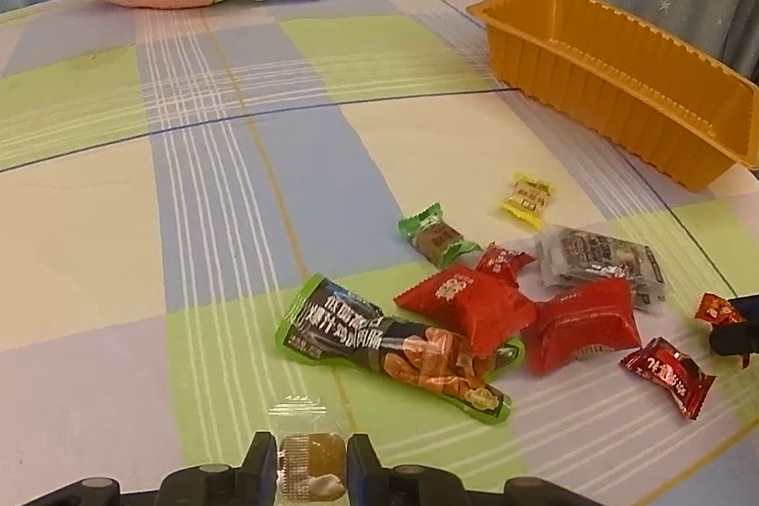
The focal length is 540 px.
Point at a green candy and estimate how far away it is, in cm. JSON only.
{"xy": [433, 233], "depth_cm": 29.7}
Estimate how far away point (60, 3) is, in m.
0.58
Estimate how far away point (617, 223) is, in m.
0.33
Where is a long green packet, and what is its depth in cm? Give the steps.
Location: (386, 348)
Edge pixels: (290, 307), (502, 398)
Span in pixels = sqrt((502 - 290)**2 + (398 - 307)**2) = 231 px
Physical span ~ 10.8 cm
Depth = focal length * physical span / span in pixels = 540 * 10.8 / 231 = 25.2 cm
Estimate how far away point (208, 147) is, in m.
0.36
